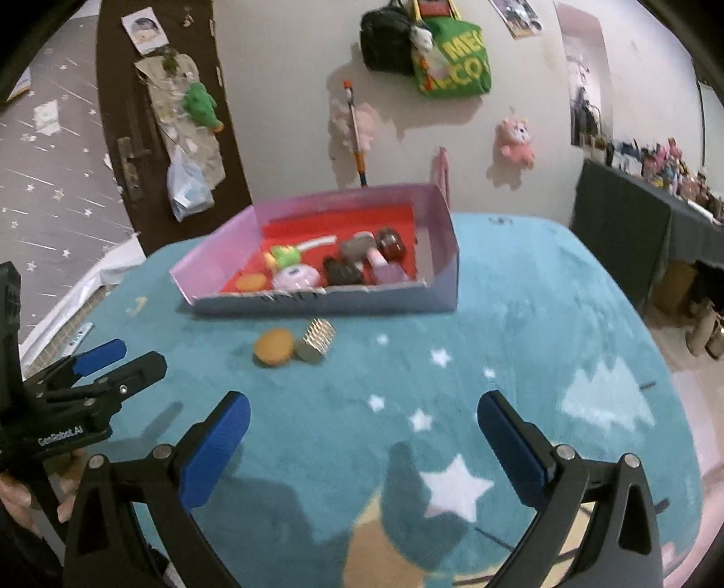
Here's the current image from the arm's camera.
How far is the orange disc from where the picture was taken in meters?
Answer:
around 0.227 metres
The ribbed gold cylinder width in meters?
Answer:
around 0.024 metres
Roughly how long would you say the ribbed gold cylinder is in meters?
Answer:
around 0.039 metres
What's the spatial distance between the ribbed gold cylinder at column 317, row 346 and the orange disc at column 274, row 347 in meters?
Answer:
around 0.041 metres
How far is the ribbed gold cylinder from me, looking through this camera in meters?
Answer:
around 0.215 metres
